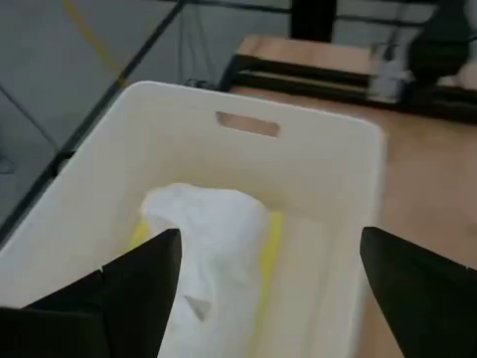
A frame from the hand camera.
1. gripper pushed 15 cm where it points... still short of the white bin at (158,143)?
1. No
2. Yes
2. Yes
2. Which side of the fingers is the white bin on, and how far over?
1. 11.9 cm right
2. 11.9 cm left
2. 11.9 cm left
